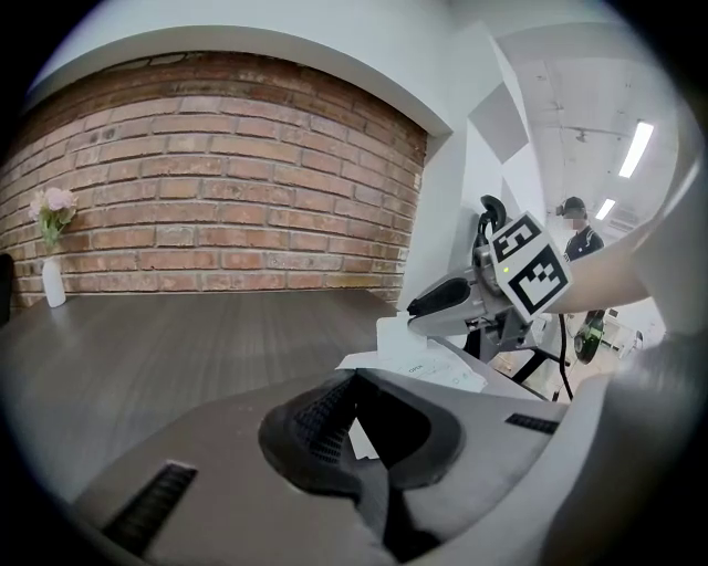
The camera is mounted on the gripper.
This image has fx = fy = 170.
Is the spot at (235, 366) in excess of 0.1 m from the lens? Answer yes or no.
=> Yes.
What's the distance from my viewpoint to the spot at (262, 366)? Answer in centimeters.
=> 20.2 cm.
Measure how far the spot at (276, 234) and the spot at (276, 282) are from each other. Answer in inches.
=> 5.4 in.
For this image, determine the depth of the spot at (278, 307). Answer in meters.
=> 0.373 m.
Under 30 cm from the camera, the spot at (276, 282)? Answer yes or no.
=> No.
